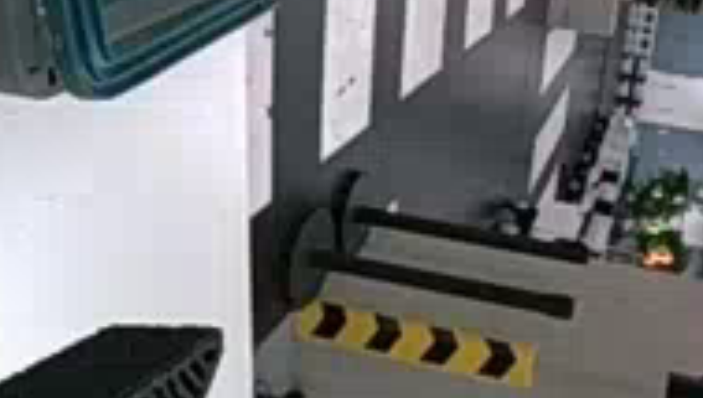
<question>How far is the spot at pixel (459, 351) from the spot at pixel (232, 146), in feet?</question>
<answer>about 6.9 feet</answer>
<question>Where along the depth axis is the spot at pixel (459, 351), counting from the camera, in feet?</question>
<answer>about 8.6 feet</answer>
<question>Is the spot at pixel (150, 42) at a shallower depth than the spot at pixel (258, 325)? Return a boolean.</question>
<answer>true</answer>
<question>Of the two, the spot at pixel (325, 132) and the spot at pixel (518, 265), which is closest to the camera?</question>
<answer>the spot at pixel (325, 132)</answer>
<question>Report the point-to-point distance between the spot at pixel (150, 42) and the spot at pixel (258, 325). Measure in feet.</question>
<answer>about 7.7 feet</answer>
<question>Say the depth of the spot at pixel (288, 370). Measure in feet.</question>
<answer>about 9.4 feet</answer>
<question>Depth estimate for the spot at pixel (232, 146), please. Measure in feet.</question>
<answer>about 2.1 feet</answer>
